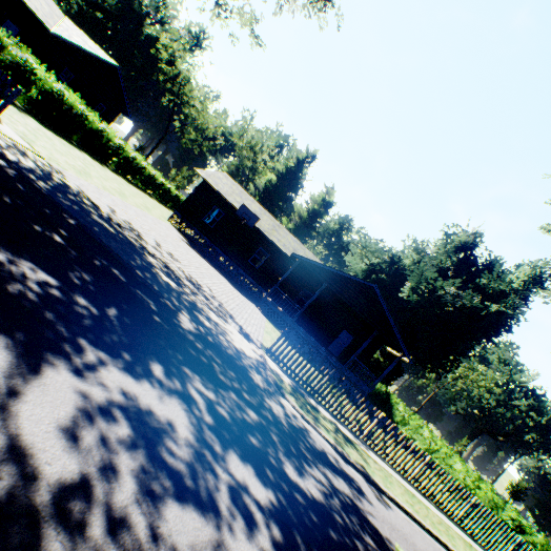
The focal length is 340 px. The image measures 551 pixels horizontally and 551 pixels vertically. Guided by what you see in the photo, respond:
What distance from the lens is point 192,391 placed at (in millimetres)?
5448

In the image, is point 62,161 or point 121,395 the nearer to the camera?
point 121,395

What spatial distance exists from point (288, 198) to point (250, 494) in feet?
198

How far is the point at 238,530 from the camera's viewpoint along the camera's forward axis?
3459 millimetres

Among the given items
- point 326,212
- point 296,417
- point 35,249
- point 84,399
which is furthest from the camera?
point 326,212

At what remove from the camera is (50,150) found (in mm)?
14729

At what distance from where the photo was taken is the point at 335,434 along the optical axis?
377 inches

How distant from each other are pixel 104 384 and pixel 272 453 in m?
3.14

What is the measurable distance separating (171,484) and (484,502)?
18903mm

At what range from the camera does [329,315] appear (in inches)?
1114

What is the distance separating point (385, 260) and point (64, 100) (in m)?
36.1

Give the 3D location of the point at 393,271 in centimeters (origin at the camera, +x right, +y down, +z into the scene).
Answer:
(1430, -34, 3985)

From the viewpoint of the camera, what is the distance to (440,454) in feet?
65.1

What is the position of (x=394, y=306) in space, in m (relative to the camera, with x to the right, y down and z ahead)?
(14.62, 3.87, 40.13)

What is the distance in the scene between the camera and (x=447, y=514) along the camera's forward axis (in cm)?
1184

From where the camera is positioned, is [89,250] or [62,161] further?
[62,161]

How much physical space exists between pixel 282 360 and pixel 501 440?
88.2 m

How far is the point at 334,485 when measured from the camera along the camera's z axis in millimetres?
6492

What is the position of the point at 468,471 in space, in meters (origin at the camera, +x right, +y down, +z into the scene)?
(10.66, 10.83, 17.37)

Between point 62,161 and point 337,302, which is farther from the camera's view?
point 337,302

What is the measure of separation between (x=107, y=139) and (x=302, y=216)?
4247 cm

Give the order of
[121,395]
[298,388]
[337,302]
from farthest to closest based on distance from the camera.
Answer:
[337,302]
[298,388]
[121,395]

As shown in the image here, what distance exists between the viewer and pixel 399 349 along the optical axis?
23.3 meters
